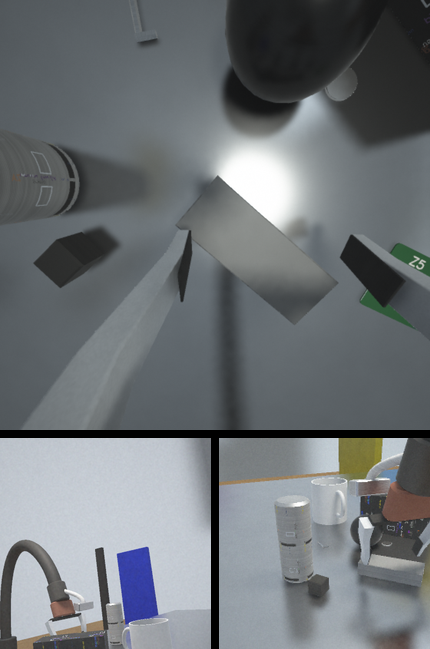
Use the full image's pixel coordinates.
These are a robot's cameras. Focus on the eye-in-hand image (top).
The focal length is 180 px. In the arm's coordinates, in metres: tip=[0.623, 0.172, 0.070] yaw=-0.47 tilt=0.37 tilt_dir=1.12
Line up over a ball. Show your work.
Ball: pixel (296, 43)
Spot straight below the gripper: (264, 241)
Offset right in the image ≈ -0.003 m
Offset up in the image ≈ 0.085 m
Image right, in the arm's axes = (cos(yaw), sin(yaw)) = (cos(-0.47), sin(-0.47)) = (0.892, -0.453)
Image up, in the arm's axes = (-sin(yaw), cos(yaw)) = (0.453, 0.892)
Move = offset right · image right + offset up · image up = -0.003 · (0.892, -0.453) + 0.085 · (0.453, 0.892) = (0.036, 0.077) m
Target = tip + move = (0.623, 0.172) + (0.036, 0.077) = (0.659, 0.249) m
Length of the move = √(0.036² + 0.077²) = 0.085 m
Lined up before moving (within 0.02 m)? 0.085 ≥ 0.02, so no
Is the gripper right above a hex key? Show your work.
Hex key: pixel (137, 25)
Spot straight below the gripper: (264, 241)
Offset right in the image ≈ -0.083 m
Offset up in the image ≈ 0.130 m
Image right, in the arm's axes = (cos(yaw), sin(yaw)) = (cos(-0.47), sin(-0.47)) = (0.892, -0.453)
Image up, in the arm's axes = (-sin(yaw), cos(yaw)) = (0.453, 0.892)
Move = offset right · image right + offset up · image up = -0.083 · (0.892, -0.453) + 0.130 · (0.453, 0.892) = (-0.015, 0.154) m
Target = tip + move = (0.623, 0.172) + (-0.015, 0.154) = (0.608, 0.326) m
Length of the move = √((-0.015)² + 0.154²) = 0.155 m
Lined up (within 0.02 m)? 0.155 ≥ 0.02, so no
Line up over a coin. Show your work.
Coin: pixel (342, 86)
Spot straight below the gripper: (264, 241)
Offset right in the image ≈ 0.049 m
Offset up in the image ≈ 0.099 m
Image right, in the arm's axes = (cos(yaw), sin(yaw)) = (cos(-0.47), sin(-0.47)) = (0.892, -0.453)
Image up, in the arm's axes = (-sin(yaw), cos(yaw)) = (0.453, 0.892)
Move = offset right · image right + offset up · image up = 0.049 · (0.892, -0.453) + 0.099 · (0.453, 0.892) = (0.089, 0.066) m
Target = tip + move = (0.623, 0.172) + (0.089, 0.066) = (0.712, 0.238) m
Length of the move = √(0.089² + 0.066²) = 0.111 m
Lined up before moving (within 0.02 m)? 0.111 ≥ 0.02, so no
